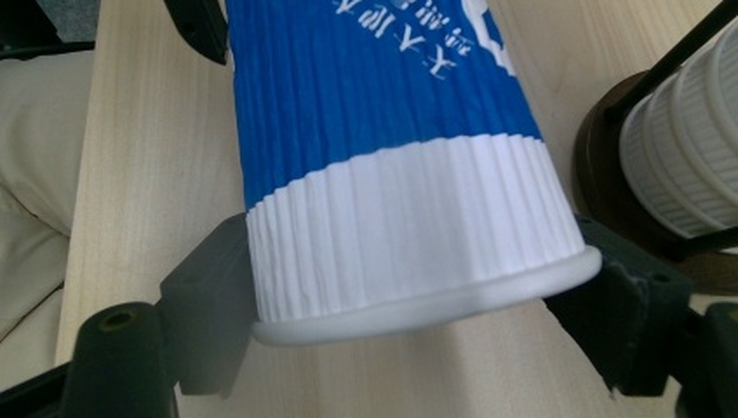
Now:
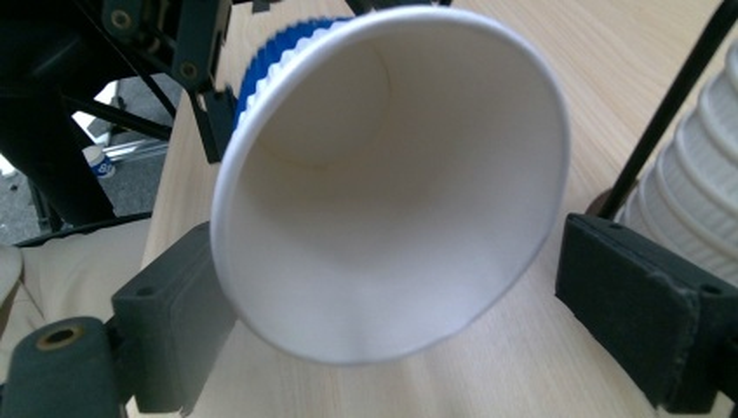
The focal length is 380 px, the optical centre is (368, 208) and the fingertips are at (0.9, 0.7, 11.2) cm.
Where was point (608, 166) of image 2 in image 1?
[641, 47]
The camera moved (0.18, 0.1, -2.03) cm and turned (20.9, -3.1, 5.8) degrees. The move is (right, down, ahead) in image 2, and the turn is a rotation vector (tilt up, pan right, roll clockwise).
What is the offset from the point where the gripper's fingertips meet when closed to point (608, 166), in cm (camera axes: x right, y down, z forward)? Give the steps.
Same point in image 1: (641, 47)
Lens distortion: small
Without the rotation = (641, 47) rotated by (-20.9, 3.1, -5.8) degrees = (636, 166)
Parallax in x = 636 - 608 = 28 px
Pixels from centre = 636 - 368 = 268 px
Depth = (focal length * move right - pixels from centre * move ahead) / parallax = (380 * 0.18 - 268 * (-2.03)) / 28 = (68.4 - (-544.04)) / 28 = 612.44 / 28 = 21.9 cm
Right of the camera: about 14.0 cm
Down from the camera: about -2.4 cm
From the fingertips = (right, down, depth) - fingertips = (14.0, -2.4, 21.9) - (0.9, 0.7, 11.2) = (13.1, -3.1, 10.7) cm
Between the fingers? no
